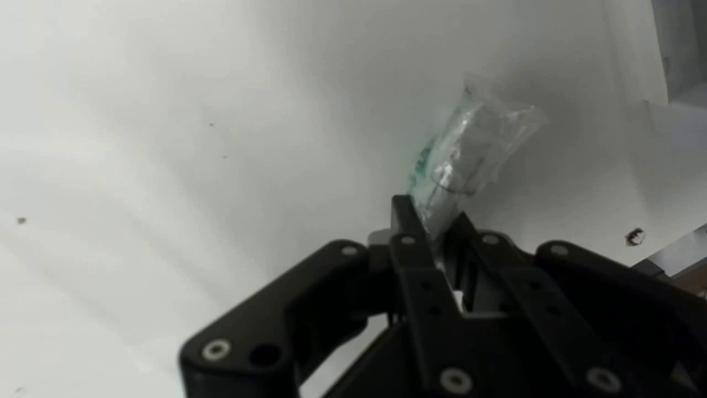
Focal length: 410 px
> Say the depth of the spot at pixel (x=286, y=279).
Approx. 0.105 meters
> At what distance from the camera does the spot at pixel (x=539, y=148) appear?
Approx. 0.175 meters
> What's the distance from my viewpoint to the spot at pixel (x=256, y=220)?
Approx. 0.172 meters
> Based on this photo, what's the distance between the spot at pixel (x=613, y=351) and the spot at pixel (x=539, y=148)?
Approx. 0.117 meters
> Tell me how far it is between the spot at pixel (x=191, y=302) and the spot at pixel (x=313, y=65).
Approx. 0.118 meters
> Looking at this photo, what's the depth of the spot at pixel (x=613, y=351)?
Approx. 0.074 meters
> How far is the spot at pixel (x=313, y=65) from where the picture was taken?
Approx. 0.149 meters
> does the spot at pixel (x=639, y=192) exceed 0.09 meters in distance from the camera
Reply YES or NO.
YES
